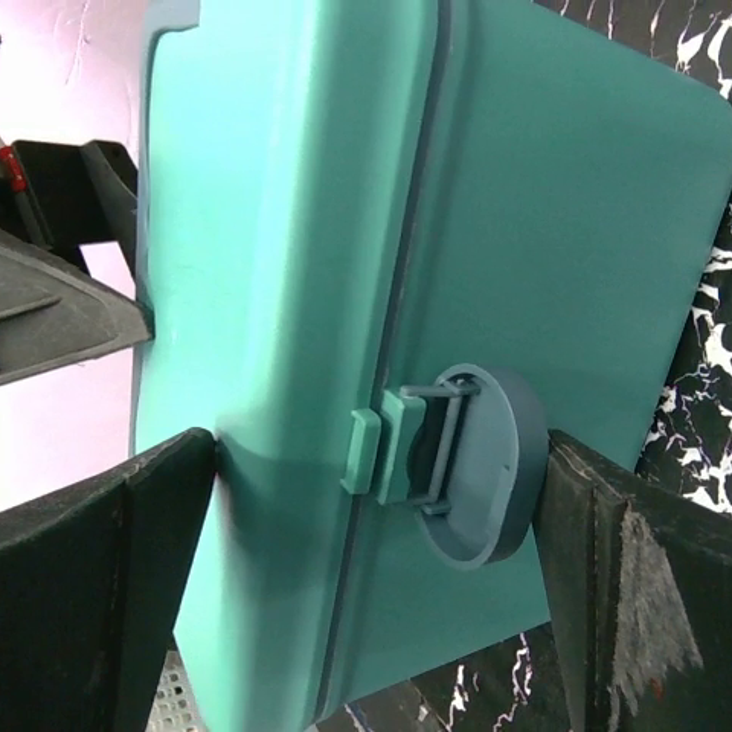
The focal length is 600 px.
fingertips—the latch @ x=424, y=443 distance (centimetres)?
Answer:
Around 1.7 centimetres
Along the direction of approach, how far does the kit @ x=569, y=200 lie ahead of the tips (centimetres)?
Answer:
Around 4.6 centimetres
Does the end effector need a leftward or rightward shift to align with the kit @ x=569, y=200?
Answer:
Right
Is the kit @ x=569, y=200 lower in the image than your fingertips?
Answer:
No
